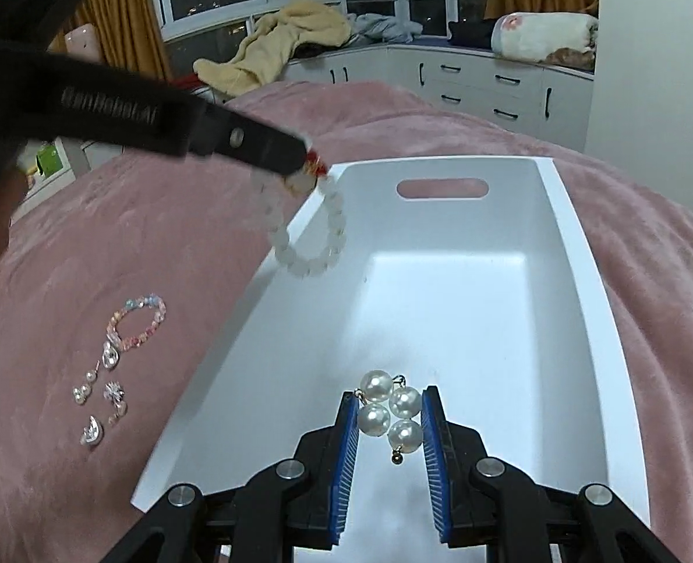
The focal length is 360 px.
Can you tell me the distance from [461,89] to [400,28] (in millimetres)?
648

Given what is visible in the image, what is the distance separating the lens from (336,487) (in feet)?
0.24

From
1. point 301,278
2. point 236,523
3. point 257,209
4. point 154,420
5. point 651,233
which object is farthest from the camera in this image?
point 257,209

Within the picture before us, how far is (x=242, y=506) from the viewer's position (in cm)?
6.2

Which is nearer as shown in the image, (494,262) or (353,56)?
(494,262)

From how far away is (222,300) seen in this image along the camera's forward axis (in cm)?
32.9

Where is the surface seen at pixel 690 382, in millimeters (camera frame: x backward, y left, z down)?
(-152, -235, 66)

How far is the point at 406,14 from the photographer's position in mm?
2210

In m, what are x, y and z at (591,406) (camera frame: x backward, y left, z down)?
(-0.105, -0.091, 0.046)

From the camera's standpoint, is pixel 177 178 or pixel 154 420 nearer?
pixel 154 420

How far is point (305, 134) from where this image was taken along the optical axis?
0.60 m

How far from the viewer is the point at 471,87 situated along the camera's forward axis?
1.45 m

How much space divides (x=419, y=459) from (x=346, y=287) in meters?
0.15

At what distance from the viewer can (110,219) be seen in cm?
48.9

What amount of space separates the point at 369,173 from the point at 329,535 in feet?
0.91

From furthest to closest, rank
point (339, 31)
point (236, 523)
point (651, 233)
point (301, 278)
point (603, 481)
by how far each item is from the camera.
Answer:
point (339, 31)
point (651, 233)
point (301, 278)
point (603, 481)
point (236, 523)

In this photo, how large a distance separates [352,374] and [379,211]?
0.15 metres

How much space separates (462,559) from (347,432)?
126mm

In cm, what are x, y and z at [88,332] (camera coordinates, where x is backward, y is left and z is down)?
(-33.5, 30.5, 5.1)

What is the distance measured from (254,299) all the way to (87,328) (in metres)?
0.31

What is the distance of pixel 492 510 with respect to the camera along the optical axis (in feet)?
0.20

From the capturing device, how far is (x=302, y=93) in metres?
0.69
